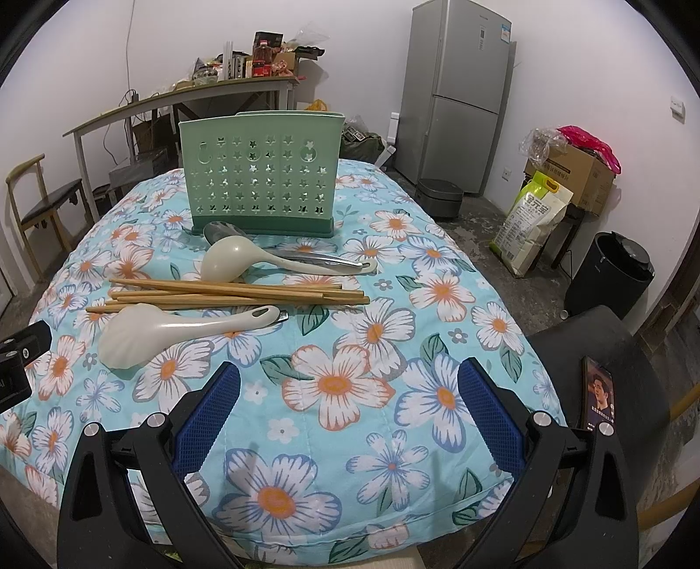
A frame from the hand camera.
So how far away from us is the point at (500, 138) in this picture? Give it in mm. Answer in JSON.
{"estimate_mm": 1671}

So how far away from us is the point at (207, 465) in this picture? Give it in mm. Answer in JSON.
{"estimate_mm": 114}

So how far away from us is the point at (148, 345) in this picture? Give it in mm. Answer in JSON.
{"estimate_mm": 164}

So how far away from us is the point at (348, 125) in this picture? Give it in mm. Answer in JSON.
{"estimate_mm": 1818}

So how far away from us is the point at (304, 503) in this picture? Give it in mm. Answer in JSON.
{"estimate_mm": 108}

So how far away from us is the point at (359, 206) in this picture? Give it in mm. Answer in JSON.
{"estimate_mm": 357}

